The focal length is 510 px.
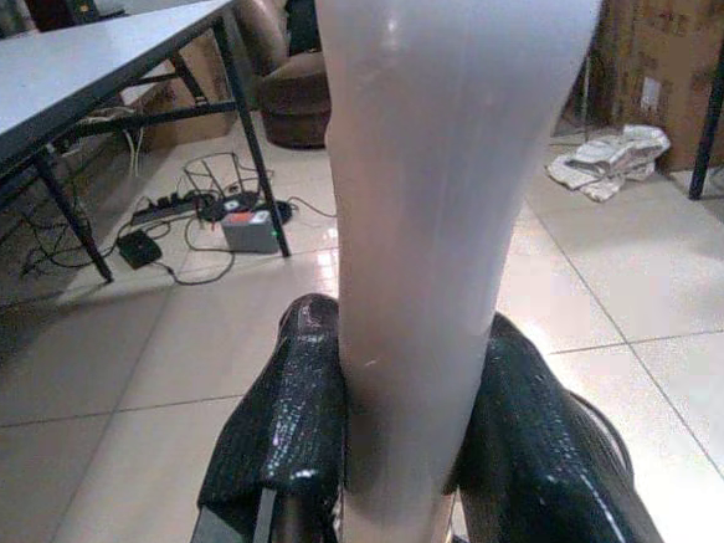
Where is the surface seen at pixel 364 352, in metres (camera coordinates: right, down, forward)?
(0.000, 0.010, 0.063)

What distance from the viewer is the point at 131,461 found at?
0.882 m

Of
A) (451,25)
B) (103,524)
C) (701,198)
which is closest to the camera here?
(451,25)

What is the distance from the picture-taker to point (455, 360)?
0.064 m

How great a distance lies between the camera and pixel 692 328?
36.81 inches

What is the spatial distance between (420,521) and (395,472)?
0.69 inches

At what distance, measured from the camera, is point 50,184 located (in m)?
1.206

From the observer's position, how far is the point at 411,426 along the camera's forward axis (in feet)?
0.221

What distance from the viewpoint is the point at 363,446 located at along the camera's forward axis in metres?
0.069

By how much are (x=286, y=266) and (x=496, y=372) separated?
1266mm

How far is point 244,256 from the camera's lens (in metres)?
1.396

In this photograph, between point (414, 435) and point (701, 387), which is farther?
point (701, 387)

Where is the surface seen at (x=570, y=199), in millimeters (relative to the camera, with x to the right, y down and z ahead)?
(561, -193, 1361)

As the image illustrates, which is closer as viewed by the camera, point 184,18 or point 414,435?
point 414,435

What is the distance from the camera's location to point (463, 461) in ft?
0.261

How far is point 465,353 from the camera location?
6.5 centimetres

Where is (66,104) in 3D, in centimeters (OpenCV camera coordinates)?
(-29.2, -16.4, 49.1)

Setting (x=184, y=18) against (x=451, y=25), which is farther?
(x=184, y=18)

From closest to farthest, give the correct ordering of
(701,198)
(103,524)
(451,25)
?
(451,25) → (103,524) → (701,198)

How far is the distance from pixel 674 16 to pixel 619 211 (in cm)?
51.3

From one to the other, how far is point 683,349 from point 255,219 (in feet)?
3.345

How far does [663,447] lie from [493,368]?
860 millimetres

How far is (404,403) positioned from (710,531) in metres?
0.828
